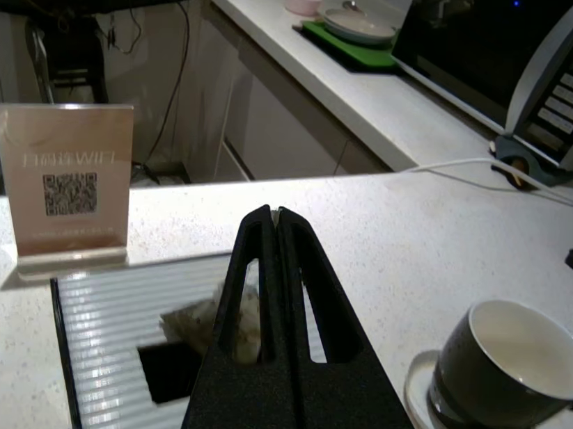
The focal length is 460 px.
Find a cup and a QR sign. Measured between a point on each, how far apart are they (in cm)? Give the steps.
Cup: pixel (508, 384), depth ≈ 31.0 cm
QR sign: pixel (69, 189), depth ≈ 38.7 cm
Offset across the image ≈ 35.9 cm
Depth offset = 38.7 - 31.0 = 7.7 cm
Straight-line distance = √(offset across the image² + depth offset²) = √(35.9² + 7.7²) = 36.7 cm
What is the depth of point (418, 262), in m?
0.540
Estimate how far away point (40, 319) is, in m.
0.380
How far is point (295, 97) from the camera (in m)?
1.088
